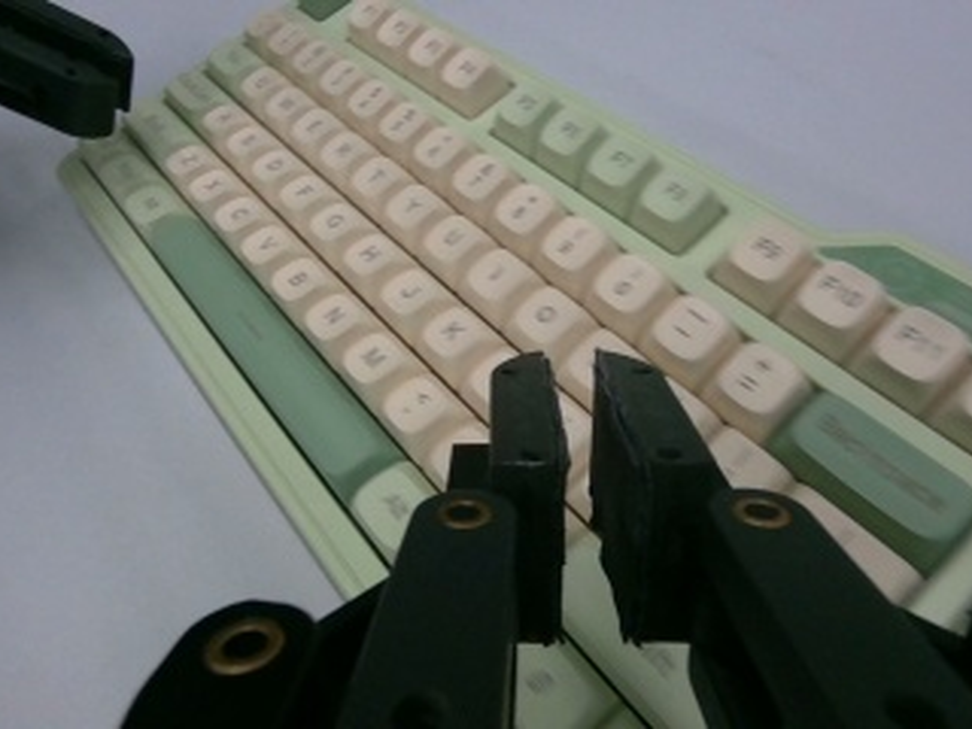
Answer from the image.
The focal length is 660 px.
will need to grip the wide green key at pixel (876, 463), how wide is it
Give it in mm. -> The width across the wide green key at pixel (876, 463) works out to 18 mm.
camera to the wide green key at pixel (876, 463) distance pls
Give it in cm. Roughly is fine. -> The distance between the lens and the wide green key at pixel (876, 463) is 13 cm.
